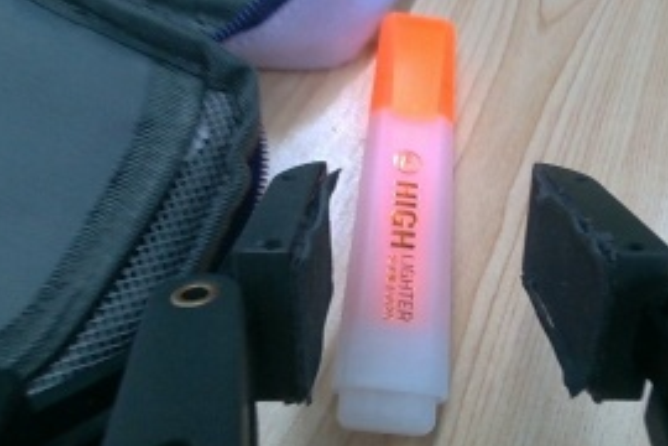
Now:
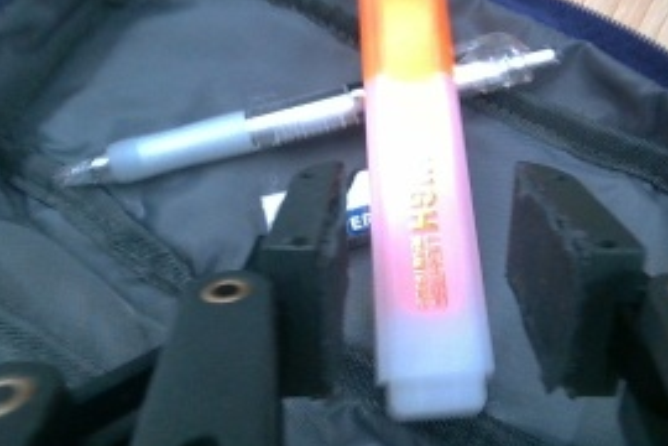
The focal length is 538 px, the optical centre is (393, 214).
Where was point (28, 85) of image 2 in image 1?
out of view
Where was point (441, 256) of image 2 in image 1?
moved
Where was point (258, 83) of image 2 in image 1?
out of view
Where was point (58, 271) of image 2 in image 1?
out of view
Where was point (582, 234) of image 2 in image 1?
on the gripper
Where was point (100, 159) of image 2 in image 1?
out of view
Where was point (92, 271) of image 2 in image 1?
out of view
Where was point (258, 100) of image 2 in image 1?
out of view
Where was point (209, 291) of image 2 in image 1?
on the gripper
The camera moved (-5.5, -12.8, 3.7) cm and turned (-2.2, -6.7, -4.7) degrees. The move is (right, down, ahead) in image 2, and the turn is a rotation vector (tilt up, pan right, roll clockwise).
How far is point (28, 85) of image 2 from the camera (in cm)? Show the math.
Match in image 1: out of view, so can't triangulate
Depth by eye ≈ 15.6 cm
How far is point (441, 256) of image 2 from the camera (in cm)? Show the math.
Match in image 1: it moved, so can't triangulate
Depth by eye ≈ 10.5 cm
